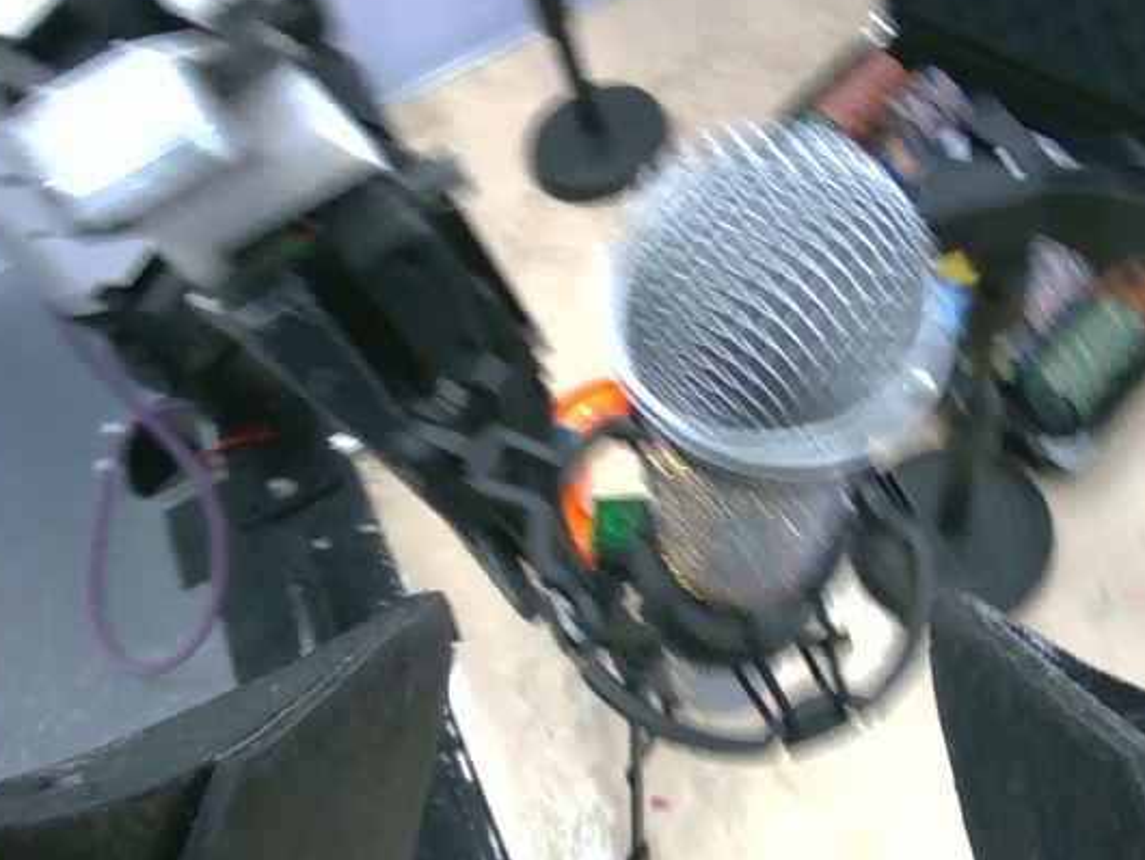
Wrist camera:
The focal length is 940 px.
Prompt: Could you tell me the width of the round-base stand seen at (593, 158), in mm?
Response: 72 millimeters

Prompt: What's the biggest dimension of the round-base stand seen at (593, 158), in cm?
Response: 11 centimeters

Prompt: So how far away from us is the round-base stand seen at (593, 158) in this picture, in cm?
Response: 68 centimeters

